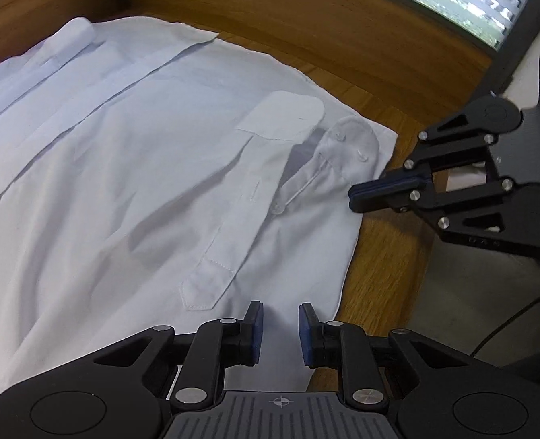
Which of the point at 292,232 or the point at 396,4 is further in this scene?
the point at 396,4

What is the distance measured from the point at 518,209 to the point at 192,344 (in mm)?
186

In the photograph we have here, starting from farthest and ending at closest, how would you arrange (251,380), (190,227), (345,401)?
(190,227) > (251,380) > (345,401)

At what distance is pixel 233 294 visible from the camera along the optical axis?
0.167 metres

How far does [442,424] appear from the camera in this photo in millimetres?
44

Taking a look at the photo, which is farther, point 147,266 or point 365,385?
point 147,266

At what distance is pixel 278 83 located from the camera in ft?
1.009

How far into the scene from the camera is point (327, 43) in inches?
13.34

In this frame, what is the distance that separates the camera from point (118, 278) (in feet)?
0.516

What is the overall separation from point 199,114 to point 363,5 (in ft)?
0.766

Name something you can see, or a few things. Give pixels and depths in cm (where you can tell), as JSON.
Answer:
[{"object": "black cable", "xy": [524, 309]}, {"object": "white button-up shirt", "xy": [123, 197], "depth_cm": 19.4}, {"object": "wooden table", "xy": [385, 258], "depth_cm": 20.5}]

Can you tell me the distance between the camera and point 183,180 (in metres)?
0.208

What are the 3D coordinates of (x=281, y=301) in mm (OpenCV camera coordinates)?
(7, 48, 172)

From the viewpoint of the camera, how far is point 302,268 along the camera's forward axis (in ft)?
0.612

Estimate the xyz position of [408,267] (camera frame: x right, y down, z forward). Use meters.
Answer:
(0.101, 0.034, 0.203)

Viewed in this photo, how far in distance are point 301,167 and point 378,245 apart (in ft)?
0.260

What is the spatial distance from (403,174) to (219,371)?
0.586 feet

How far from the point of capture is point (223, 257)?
17.9 cm
